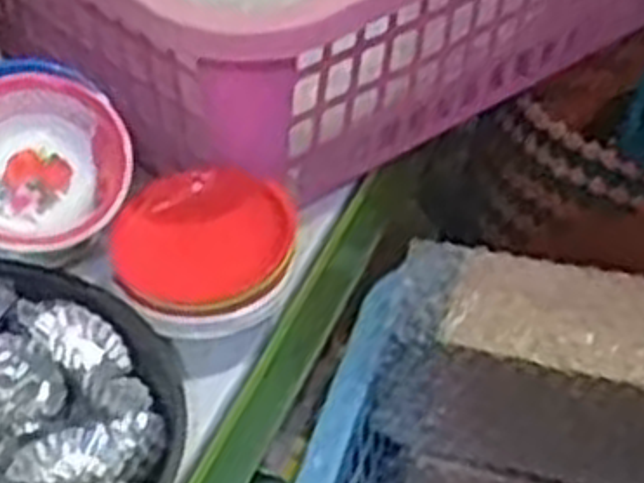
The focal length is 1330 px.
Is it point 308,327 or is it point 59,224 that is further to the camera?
point 308,327

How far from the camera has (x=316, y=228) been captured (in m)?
0.700

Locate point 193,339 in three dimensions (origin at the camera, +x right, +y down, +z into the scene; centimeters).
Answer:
(-6.0, 4.6, 61.8)

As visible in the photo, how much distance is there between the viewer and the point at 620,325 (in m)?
0.690

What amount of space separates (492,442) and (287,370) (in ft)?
0.411

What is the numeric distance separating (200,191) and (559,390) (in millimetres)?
209

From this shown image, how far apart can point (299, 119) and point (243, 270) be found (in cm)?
9.2

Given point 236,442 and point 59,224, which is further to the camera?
point 236,442

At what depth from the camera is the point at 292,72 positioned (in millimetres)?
631

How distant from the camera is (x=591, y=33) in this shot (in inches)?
32.35

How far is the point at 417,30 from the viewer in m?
0.679

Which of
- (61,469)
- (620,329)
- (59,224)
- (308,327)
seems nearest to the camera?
(61,469)

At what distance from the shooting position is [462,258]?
733 mm

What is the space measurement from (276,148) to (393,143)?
78 mm

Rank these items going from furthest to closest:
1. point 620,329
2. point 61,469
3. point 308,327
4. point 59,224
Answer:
point 308,327 > point 620,329 > point 59,224 > point 61,469

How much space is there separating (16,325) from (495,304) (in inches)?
9.83

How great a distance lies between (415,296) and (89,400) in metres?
0.206

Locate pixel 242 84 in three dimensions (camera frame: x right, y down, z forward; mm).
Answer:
(-38, -75, 634)

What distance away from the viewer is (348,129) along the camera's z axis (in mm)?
692

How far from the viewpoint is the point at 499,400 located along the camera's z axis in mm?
700

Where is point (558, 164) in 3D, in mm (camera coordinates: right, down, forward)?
(136, -45, 785)

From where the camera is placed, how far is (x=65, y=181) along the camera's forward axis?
61.6 centimetres

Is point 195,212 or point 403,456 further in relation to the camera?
point 403,456
